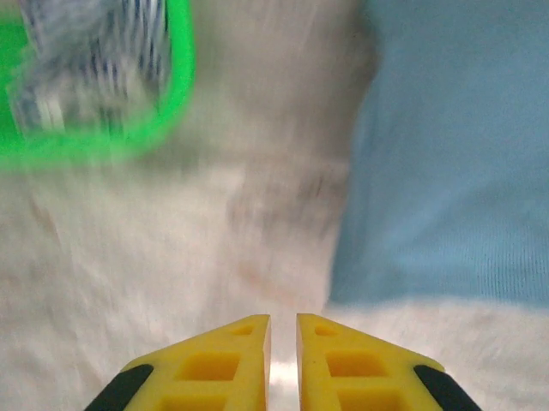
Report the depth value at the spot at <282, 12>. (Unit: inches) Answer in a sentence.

Its depth is about 13.7in.

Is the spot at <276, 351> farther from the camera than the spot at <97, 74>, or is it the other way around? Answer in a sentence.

The spot at <276, 351>, it's more distant.

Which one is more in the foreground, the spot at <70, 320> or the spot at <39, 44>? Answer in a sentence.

That's the spot at <39, 44>.

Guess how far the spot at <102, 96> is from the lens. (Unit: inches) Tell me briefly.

Approximately 11.2in.

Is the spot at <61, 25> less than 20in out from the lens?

yes

